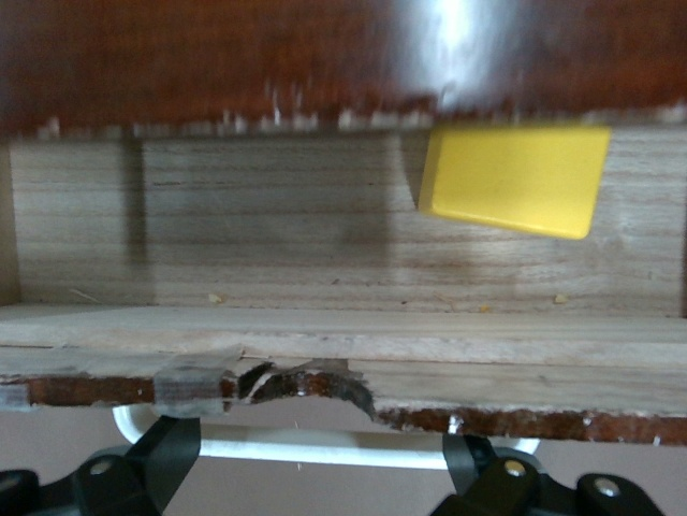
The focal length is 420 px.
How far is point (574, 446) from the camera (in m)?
0.30
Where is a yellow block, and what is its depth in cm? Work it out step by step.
Pixel: (530, 180)
Opposite edges: (428, 155), (598, 185)
Apparent size = √((598 - 428)² + (185 - 155)²) = 173 px
Real size ≈ 6.2 cm
Distance from the camera = focal length × real size / apparent size = 420 × 6.2 / 173 = 15.1 cm
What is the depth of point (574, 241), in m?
0.17
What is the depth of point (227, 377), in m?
0.10
